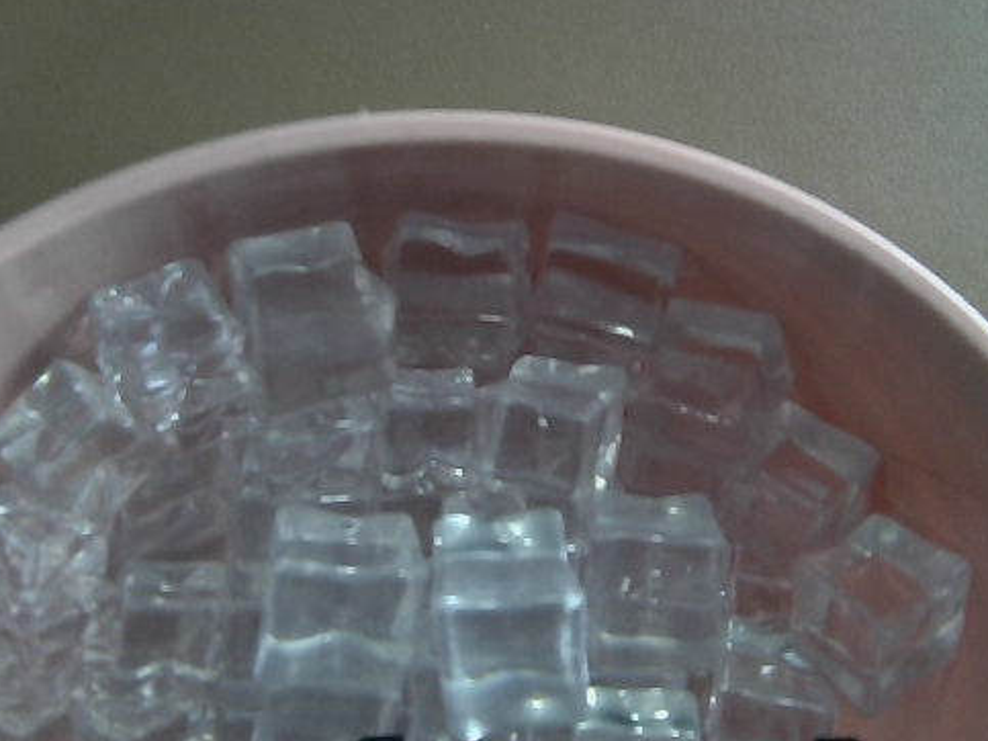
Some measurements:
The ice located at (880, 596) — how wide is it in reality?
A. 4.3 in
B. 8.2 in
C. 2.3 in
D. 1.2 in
D

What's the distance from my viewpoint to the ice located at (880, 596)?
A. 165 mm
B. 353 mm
A

